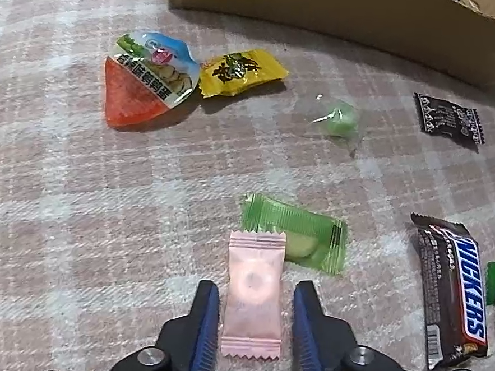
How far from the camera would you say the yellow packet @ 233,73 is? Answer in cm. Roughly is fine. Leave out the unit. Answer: 15
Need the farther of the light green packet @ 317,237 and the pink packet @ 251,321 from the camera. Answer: light green packet
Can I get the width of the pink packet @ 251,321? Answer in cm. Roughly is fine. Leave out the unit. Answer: 2
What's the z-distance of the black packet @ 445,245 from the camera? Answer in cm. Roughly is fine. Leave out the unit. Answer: 14
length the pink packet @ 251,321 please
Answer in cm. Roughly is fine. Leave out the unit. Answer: 5
